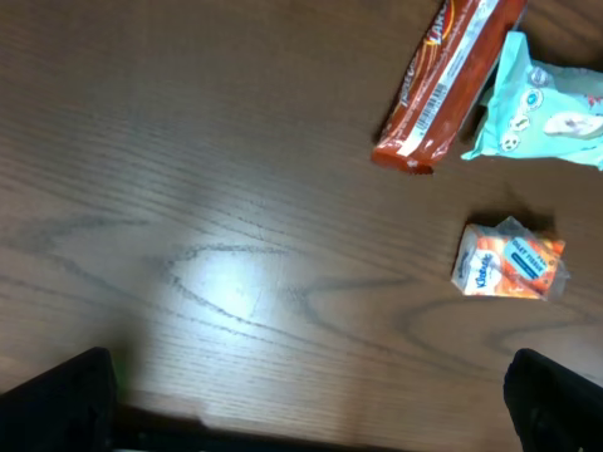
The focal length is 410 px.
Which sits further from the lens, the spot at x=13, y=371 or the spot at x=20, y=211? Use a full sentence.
Depth comparison of the spot at x=20, y=211 and the spot at x=13, y=371: the farther is the spot at x=13, y=371.
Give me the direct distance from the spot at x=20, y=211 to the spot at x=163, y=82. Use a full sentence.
In the real scene, the spot at x=20, y=211 and the spot at x=163, y=82 are separated by 13.9 centimeters, point to point.
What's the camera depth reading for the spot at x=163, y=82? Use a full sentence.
Along the camera's viewing axis, the spot at x=163, y=82 is 26.6 centimeters out.
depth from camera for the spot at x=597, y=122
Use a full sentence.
The picture puts the spot at x=597, y=122 at a depth of 25.7 centimeters.
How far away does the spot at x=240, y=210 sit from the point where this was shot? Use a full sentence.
The spot at x=240, y=210 has a depth from the camera of 30.5 centimeters.
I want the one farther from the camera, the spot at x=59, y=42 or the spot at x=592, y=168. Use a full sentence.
Comparing the spot at x=592, y=168 and the spot at x=59, y=42, the more distant object is the spot at x=592, y=168.
